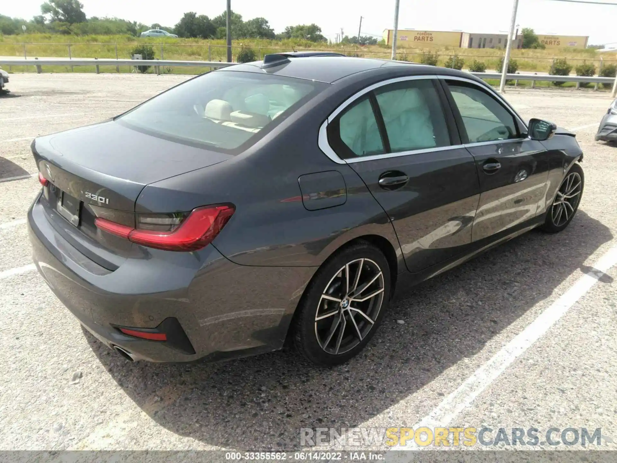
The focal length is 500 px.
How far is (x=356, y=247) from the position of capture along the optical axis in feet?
9.02

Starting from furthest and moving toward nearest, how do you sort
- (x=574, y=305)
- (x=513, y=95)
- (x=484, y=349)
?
(x=513, y=95) > (x=574, y=305) > (x=484, y=349)

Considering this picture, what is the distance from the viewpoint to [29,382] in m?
2.70

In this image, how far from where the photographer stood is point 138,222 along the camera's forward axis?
2.19 metres

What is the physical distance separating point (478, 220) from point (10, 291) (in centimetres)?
345

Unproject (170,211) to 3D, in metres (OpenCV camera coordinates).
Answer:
(-0.59, -0.08, 2.13)

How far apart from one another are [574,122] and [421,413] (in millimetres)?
12813

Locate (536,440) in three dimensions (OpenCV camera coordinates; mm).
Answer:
(1139, 1044, 2479)

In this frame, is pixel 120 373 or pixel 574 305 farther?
pixel 574 305

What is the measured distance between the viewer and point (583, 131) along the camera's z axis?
11.6 meters

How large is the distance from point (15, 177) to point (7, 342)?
4.01 meters

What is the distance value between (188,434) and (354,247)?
1.27 m

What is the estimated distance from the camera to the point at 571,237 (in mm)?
5121

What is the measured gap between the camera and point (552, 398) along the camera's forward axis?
2.75 metres

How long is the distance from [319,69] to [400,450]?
7.37 ft

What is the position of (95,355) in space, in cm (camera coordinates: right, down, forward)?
(-127, 74, 296)

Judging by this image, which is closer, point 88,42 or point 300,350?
point 300,350

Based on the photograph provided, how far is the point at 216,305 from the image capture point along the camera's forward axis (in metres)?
2.27

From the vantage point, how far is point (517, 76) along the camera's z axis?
78.5 feet

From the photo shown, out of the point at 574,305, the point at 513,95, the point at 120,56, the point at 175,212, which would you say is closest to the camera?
the point at 175,212

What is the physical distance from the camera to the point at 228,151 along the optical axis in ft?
8.16

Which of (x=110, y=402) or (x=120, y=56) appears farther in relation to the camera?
(x=120, y=56)

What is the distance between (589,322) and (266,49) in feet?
94.3
